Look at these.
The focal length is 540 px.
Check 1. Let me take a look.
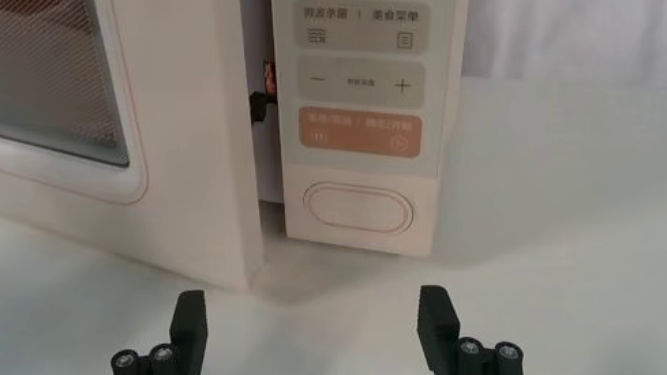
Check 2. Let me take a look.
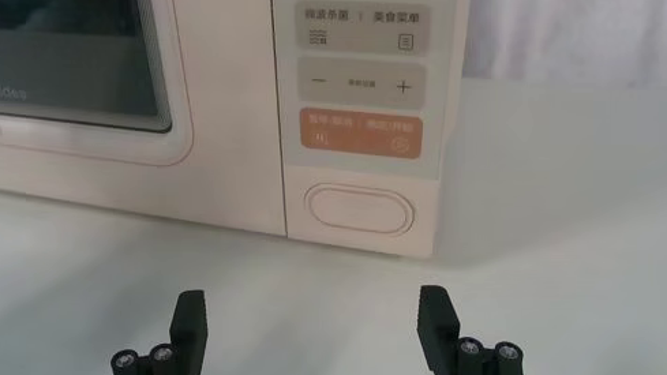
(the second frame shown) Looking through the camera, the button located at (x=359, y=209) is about 27.9 centimeters away.
